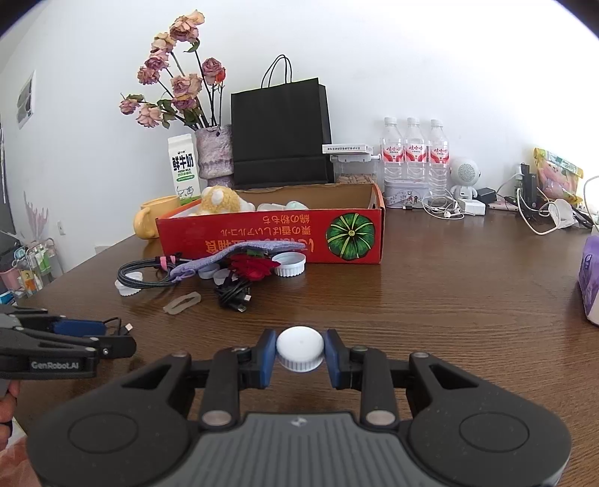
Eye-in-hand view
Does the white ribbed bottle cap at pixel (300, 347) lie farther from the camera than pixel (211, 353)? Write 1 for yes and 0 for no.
0
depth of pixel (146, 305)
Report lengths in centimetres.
29.1
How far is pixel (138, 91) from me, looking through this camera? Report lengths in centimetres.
78.1
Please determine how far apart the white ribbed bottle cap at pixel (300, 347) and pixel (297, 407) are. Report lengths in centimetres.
6.4
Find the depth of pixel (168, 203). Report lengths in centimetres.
54.6
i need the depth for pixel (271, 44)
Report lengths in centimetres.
62.5
